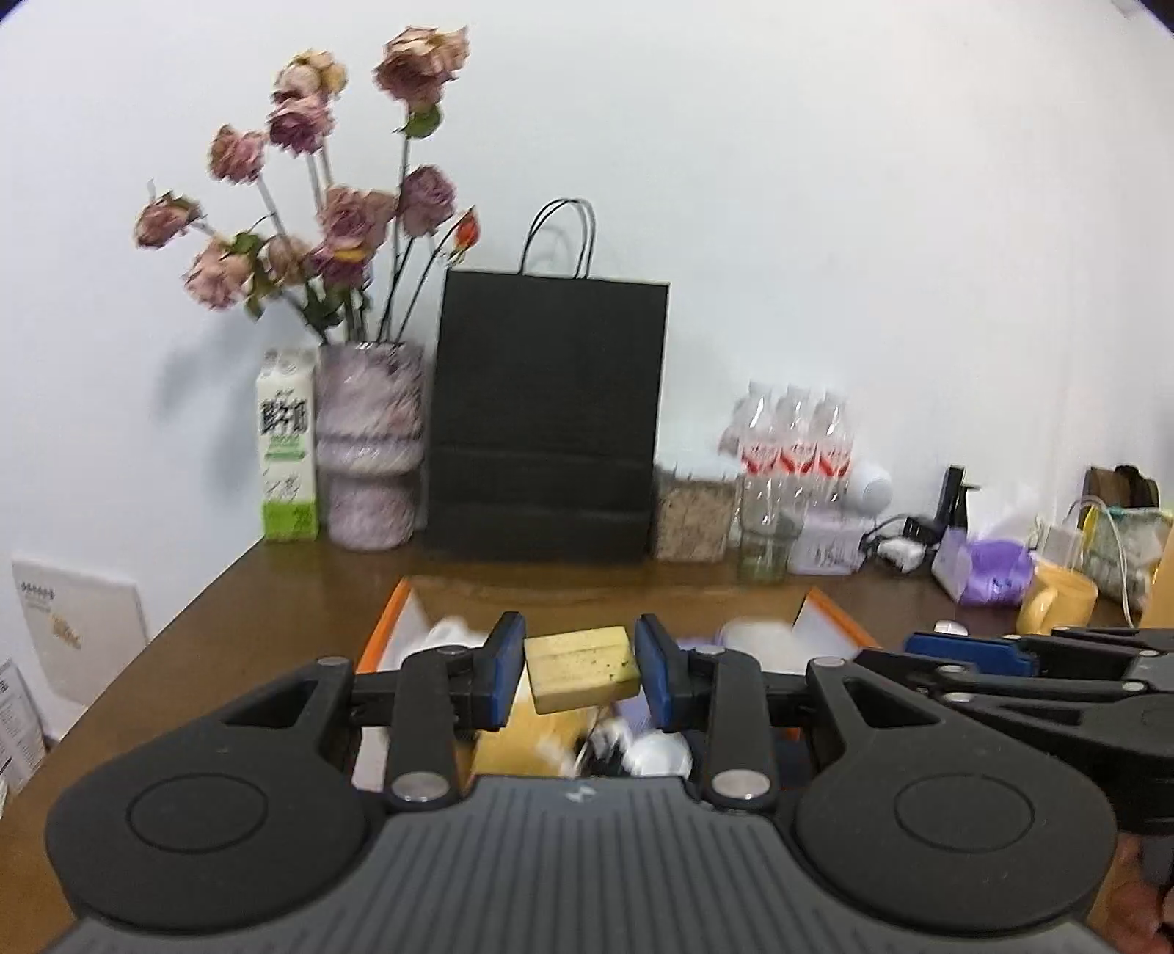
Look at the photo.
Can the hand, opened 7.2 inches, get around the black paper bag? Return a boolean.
false
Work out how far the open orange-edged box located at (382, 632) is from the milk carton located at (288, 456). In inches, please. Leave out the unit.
15.0
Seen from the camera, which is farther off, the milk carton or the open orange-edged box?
milk carton
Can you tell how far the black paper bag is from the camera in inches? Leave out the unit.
23.6
